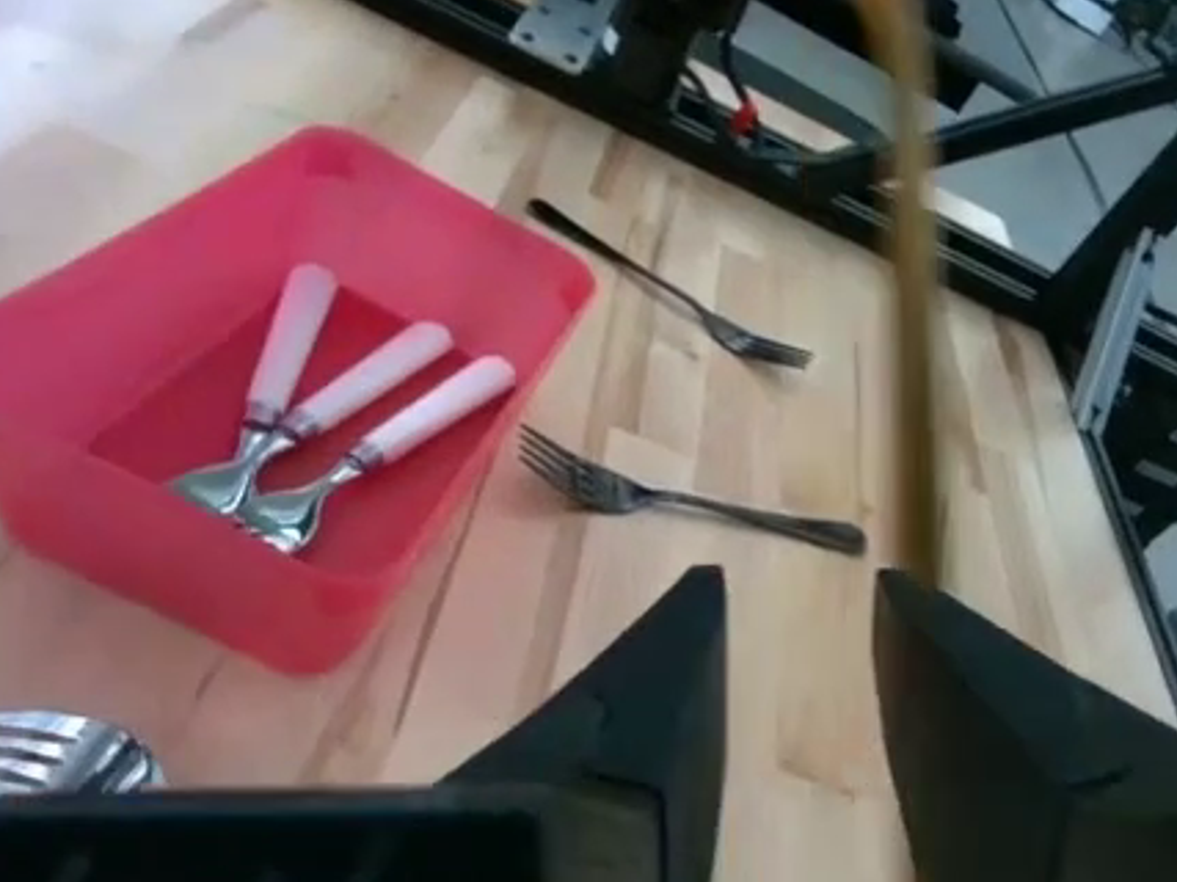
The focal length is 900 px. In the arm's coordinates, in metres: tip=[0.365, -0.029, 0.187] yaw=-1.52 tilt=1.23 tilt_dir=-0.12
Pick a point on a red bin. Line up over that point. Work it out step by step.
Red bin: pixel (108, 541)
Spot straight below the gripper: below the picture
Gap right in the picture ≈ -0.118 m
Gap up in the picture ≈ 0.093 m
Picture right, in the arm's axes = (cos(yaw), sin(yaw)) = (cos(-1.52), sin(-1.52)) = (0.051, -0.999)
Picture up, in the arm's axes = (-sin(yaw), cos(yaw)) = (0.999, 0.051)
Move = gap right · picture right + gap up · picture up = -0.118 · (0.051, -0.999) + 0.093 · (0.999, 0.051) = (0.087, 0.123) m
Goal = tip + move = (0.365, -0.029) + (0.087, 0.123) = (0.452, 0.094) m
Length of the move = √(0.087² + 0.123²) = 0.151 m
Lined up before moving (within 0.02 m)? 0.151 ≥ 0.02, so no
